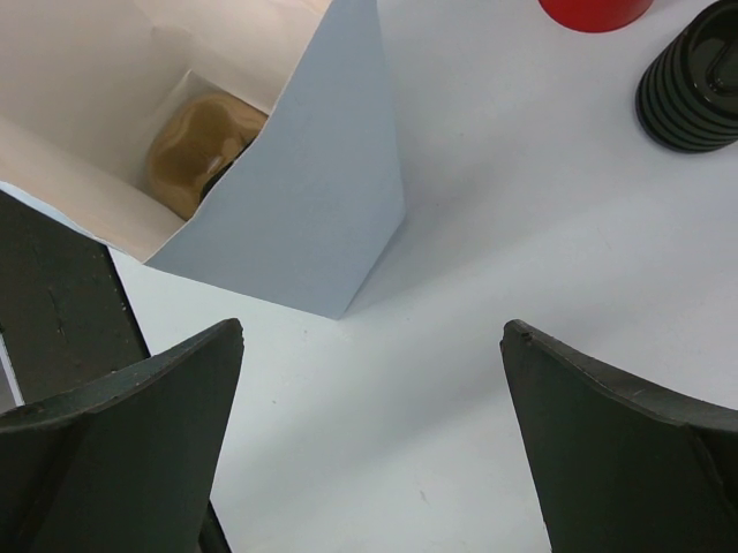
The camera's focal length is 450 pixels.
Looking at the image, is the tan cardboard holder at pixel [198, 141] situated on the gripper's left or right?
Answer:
Left
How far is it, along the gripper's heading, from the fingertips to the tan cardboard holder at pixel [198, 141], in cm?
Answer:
26.2 cm
